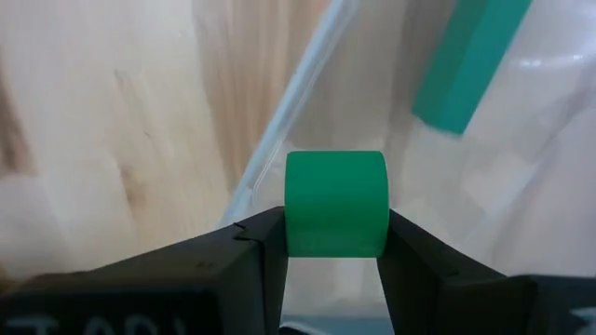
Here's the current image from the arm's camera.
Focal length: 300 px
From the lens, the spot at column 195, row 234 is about 7 in away.
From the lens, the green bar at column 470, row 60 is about 4 in away.
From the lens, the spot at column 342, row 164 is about 4 in away.
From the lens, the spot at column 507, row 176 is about 6 in away.
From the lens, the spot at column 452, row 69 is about 5 in away.
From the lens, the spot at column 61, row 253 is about 7 in away.
